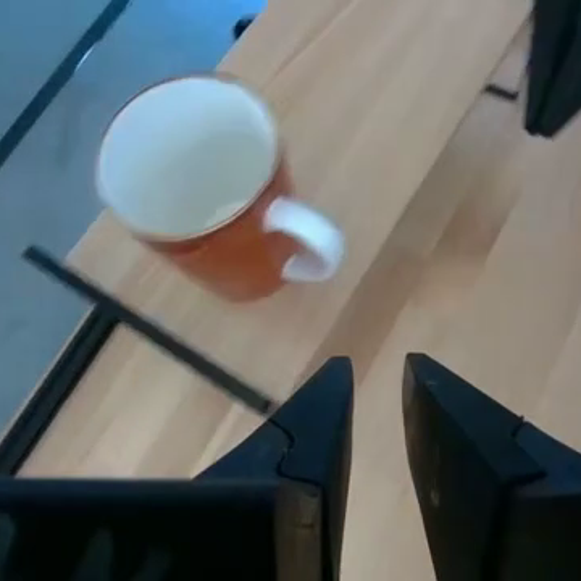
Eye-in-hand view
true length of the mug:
13.3 cm
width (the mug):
7.7 cm
